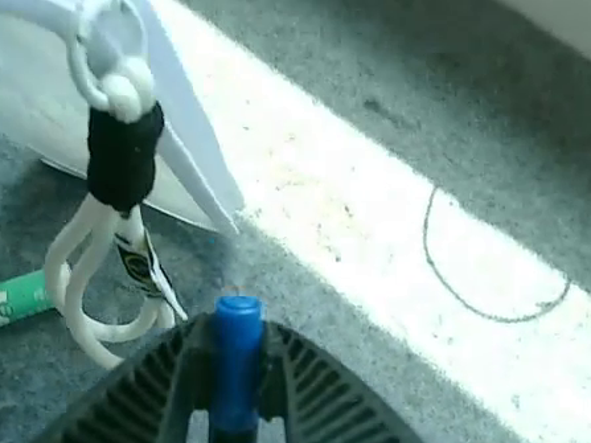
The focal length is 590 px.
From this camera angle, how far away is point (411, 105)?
14.95 inches

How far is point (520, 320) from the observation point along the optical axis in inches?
13.42

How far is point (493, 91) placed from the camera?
395mm

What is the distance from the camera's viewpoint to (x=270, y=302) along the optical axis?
1.039ft

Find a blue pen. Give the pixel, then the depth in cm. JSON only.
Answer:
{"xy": [237, 368], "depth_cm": 12.0}

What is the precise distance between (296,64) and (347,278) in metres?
0.140

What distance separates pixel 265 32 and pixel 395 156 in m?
0.115

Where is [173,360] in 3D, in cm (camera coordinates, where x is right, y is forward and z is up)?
(-2.3, 11.2, -2.6)

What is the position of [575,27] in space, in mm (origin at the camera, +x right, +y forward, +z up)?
(188, 411, 131)

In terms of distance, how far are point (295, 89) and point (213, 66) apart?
0.052 metres

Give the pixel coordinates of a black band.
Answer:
(126,158)

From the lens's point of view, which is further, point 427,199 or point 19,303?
point 427,199

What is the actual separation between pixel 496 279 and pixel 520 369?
0.051 metres

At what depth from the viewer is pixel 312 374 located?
0.359 ft

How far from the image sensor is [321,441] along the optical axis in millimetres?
93

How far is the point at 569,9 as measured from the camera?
0.404 m

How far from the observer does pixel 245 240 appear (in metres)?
0.327

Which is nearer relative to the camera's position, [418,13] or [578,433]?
[578,433]

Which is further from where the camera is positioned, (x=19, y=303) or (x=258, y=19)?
(x=258, y=19)
